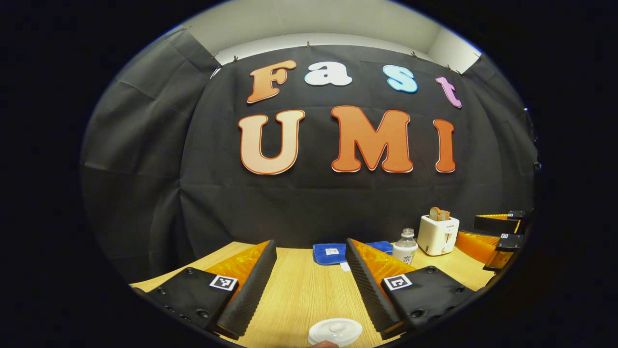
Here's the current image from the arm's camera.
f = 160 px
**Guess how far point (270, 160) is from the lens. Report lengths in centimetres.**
Looks like 63.8 centimetres.

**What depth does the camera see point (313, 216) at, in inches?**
It's about 25.4 inches away.

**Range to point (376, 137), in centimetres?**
Close to 59.6 centimetres.

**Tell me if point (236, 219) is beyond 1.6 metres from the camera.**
No.

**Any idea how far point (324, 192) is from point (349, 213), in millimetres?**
The distance is about 151 millimetres.

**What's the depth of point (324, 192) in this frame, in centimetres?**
About 63.5 centimetres.

